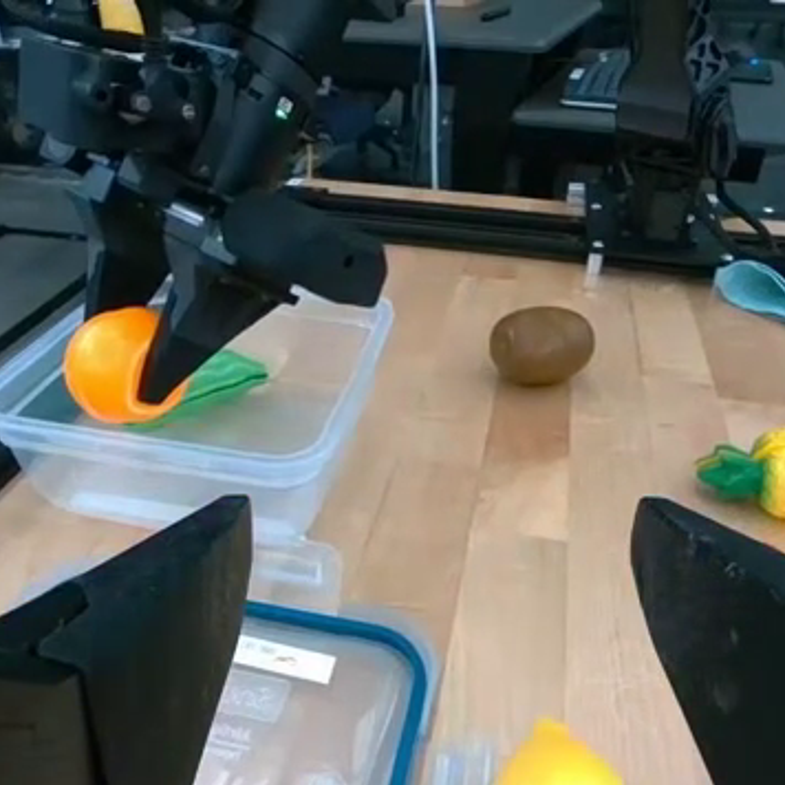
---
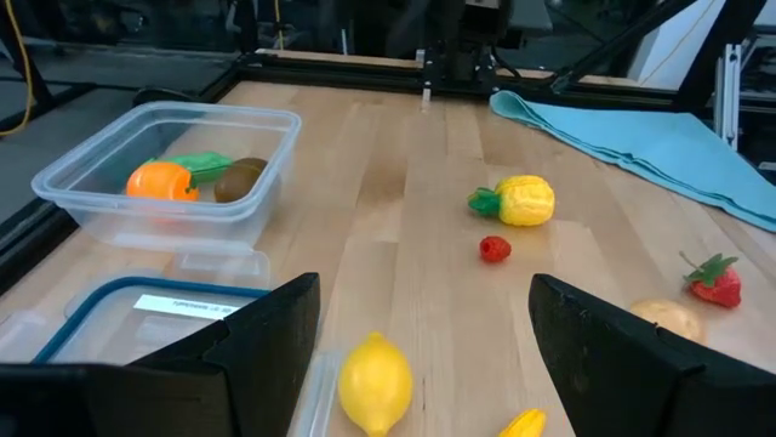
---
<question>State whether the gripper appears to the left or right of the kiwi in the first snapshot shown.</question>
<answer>left</answer>
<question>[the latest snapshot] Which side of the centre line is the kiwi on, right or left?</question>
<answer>left</answer>
